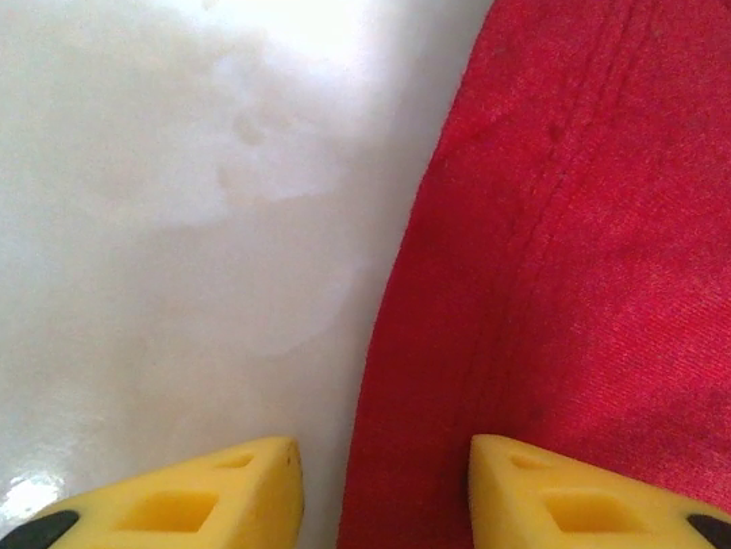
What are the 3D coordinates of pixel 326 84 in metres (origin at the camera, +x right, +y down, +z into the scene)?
(-0.006, -0.031, 0.085)

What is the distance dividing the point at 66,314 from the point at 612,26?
3.77 inches

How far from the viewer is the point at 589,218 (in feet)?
0.275

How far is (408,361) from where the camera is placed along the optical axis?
0.085 metres

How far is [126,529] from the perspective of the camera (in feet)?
0.207

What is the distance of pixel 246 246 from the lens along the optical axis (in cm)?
8.5

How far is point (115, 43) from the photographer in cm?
7.8

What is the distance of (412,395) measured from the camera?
0.280 feet

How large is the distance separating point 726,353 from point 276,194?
80 mm

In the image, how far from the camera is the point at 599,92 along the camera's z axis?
0.272ft

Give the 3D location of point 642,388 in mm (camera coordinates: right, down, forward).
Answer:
(46, 19, 87)

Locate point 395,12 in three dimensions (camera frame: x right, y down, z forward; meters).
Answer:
(0.005, -0.043, 0.086)

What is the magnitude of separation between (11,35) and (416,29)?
0.198 feet

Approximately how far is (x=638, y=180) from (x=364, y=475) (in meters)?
0.065

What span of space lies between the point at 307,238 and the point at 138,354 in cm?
3.2

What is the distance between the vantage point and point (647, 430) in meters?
0.088

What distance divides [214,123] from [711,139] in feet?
0.266

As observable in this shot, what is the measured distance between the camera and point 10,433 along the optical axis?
0.263 ft
